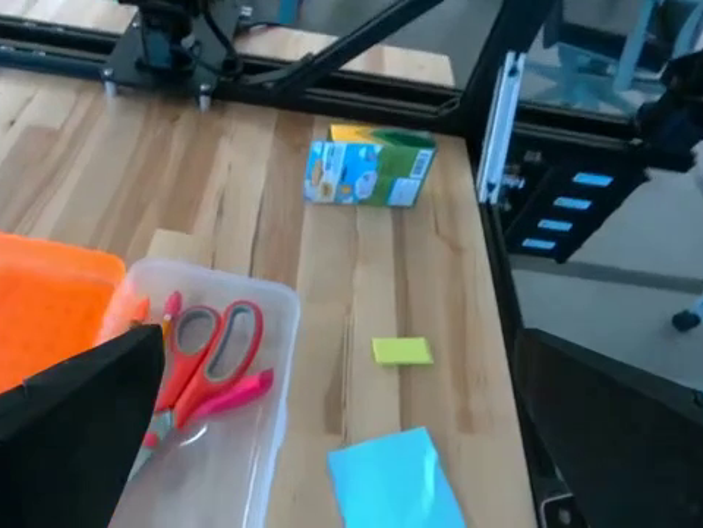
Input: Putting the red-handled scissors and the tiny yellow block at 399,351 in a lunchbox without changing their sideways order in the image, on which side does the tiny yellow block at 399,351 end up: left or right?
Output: right
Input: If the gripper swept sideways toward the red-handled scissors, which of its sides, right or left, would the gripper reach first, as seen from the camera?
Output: right
